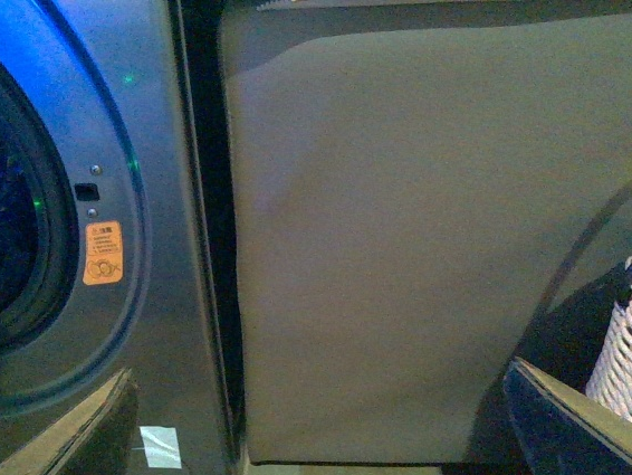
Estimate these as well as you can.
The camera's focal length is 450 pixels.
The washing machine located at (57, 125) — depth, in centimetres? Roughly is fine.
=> 34 cm.
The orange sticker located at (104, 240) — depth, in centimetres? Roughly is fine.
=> 40 cm.
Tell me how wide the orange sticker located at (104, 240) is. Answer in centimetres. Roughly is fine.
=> 3 cm.
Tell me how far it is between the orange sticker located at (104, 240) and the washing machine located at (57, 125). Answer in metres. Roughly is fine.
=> 0.10 m.
